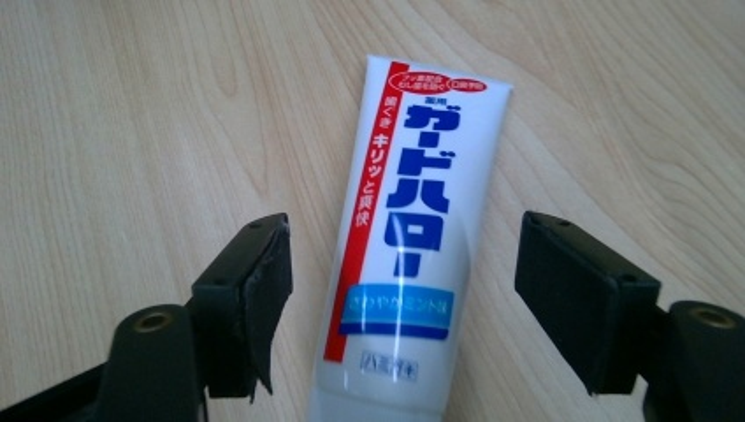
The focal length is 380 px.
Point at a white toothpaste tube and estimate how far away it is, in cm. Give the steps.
Location: (433, 108)
Endpoints: (339, 238), (474, 261)
Apparent span = √((474 - 339)² + (261 - 238)²) = 137 px
Physical span ≈ 4.7 cm
Depth = focal length × physical span / apparent span = 380 × 4.7 / 137 = 13.0 cm
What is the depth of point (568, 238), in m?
0.08
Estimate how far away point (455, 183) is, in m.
0.13
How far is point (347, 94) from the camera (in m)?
0.17
